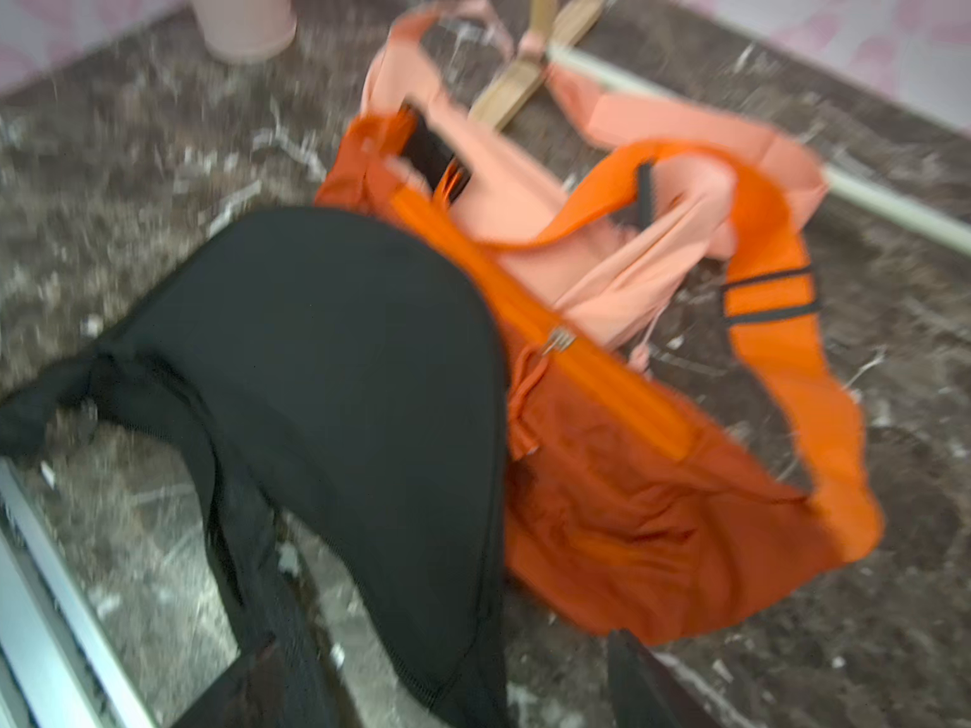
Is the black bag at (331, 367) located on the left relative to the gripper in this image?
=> Yes
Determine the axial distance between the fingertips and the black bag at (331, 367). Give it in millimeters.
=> 141 mm
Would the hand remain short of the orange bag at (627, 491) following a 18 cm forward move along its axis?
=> No
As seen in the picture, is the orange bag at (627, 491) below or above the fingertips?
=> Above
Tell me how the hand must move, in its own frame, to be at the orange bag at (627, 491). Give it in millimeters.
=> 76 mm to the right, 36 mm down and 86 mm forward
